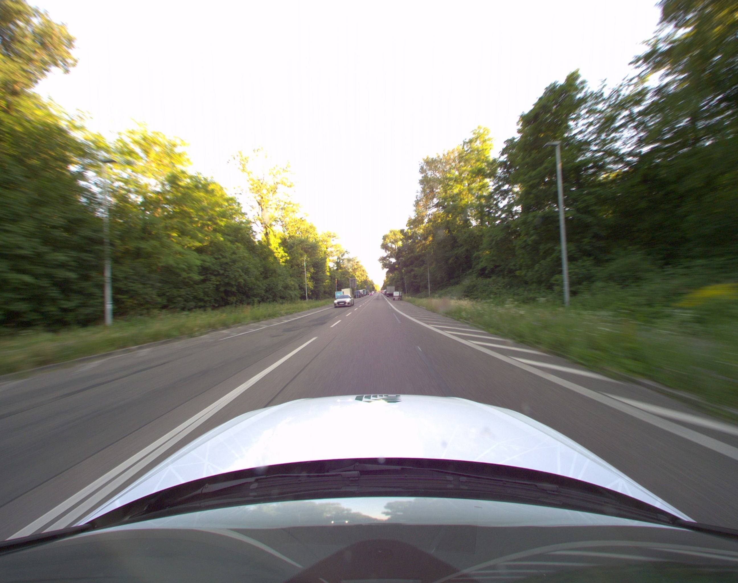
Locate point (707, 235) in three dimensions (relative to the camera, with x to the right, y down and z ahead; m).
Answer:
(15.01, -2.40, 12.43)

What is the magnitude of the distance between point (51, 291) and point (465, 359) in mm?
18674

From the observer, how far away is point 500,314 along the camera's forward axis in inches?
421

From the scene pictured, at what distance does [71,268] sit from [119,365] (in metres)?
8.81

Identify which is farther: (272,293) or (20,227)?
(272,293)

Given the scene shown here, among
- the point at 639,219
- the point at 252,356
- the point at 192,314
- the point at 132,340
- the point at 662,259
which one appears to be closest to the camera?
the point at 252,356

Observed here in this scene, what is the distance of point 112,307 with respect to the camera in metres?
14.7

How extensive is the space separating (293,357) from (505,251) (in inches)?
1133

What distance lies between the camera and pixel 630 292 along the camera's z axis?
1087 cm

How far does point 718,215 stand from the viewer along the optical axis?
11.5 m

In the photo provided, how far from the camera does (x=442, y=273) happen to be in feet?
142

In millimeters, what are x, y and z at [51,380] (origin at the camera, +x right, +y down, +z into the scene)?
(-7055, 1959, 6030)

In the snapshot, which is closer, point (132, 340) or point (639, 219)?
point (132, 340)

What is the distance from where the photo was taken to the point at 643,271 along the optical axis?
12415 mm

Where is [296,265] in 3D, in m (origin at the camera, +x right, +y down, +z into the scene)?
(-15.46, -4.81, 55.06)

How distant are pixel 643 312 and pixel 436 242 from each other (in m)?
37.1

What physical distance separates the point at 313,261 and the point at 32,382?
54.0 meters

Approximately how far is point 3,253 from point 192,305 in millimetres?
10819

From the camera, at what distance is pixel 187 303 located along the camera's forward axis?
67.5ft

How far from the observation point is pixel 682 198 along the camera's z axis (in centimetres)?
1531

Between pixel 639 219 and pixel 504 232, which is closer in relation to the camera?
pixel 639 219

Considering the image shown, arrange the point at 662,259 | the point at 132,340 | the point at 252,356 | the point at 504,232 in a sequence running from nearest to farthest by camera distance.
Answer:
the point at 252,356 → the point at 132,340 → the point at 662,259 → the point at 504,232

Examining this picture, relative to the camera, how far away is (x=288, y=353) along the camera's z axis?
7.15 m
